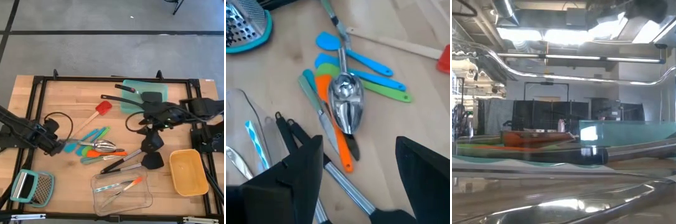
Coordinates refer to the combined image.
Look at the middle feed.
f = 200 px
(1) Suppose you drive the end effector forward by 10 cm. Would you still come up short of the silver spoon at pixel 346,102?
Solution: yes
